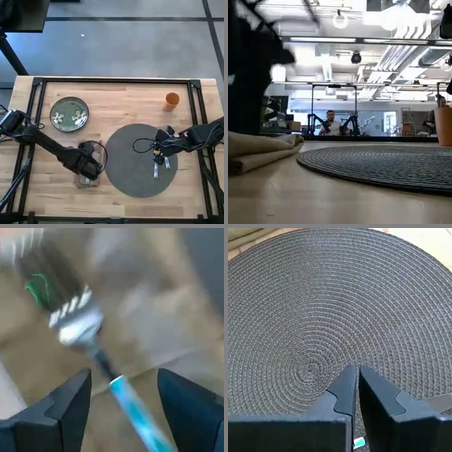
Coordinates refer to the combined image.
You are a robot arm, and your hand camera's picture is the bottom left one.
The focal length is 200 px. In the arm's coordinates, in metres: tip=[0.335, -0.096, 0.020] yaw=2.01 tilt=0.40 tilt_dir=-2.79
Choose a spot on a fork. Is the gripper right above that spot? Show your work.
Fork: pixel (76, 327)
Spot straight below the gripper: (120, 373)
Error right in the image ≈ -0.028 m
Error up in the image ≈ 0.030 m
Image right, in the arm's axes = (cos(yaw), sin(yaw)) = (cos(2.01), sin(2.01)) = (-0.425, 0.905)
Image up, in the arm's axes = (-sin(yaw), cos(yaw)) = (-0.905, -0.425)
Move = error right · image right + error up · image up = -0.028 · (-0.425, 0.905) + 0.030 · (-0.905, -0.425) = (-0.015, -0.038) m
Goal = tip + move = (0.335, -0.096) + (-0.015, -0.038) = (0.320, -0.134) m
Length of the move = √((-0.015)² + (-0.038)²) = 0.041 m
Lined up (within 0.02 m)? 0.041 ≥ 0.02, so no
